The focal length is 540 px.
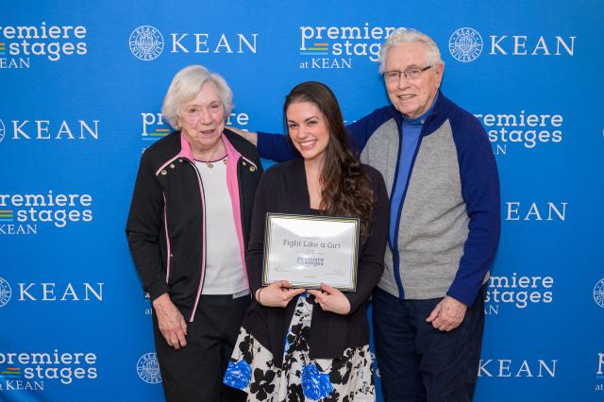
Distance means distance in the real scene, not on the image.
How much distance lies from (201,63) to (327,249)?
47.2 inches

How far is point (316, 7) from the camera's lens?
2516 mm

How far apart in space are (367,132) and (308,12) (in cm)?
68

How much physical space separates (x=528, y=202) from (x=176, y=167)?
170 centimetres

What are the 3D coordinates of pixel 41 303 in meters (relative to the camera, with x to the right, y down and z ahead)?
(-1.32, 0.52, 2.72)

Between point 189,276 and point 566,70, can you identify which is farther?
point 566,70

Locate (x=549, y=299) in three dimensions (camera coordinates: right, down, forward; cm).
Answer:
(126, 50, 272)

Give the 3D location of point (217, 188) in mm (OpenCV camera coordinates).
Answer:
(-341, -51, 2160)

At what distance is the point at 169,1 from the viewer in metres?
2.49

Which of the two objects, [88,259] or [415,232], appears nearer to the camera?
[415,232]

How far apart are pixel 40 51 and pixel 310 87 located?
1.46 metres

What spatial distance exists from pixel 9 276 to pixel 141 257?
996mm

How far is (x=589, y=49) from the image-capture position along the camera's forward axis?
2553 mm

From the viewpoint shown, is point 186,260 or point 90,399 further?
point 90,399

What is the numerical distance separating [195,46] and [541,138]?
172 centimetres

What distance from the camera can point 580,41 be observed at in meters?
2.55

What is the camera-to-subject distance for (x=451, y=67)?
2562 millimetres

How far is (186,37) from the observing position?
2.52 metres

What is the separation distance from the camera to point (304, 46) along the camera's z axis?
8.34ft

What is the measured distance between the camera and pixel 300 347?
1.91m

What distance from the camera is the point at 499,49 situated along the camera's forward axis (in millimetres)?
2545
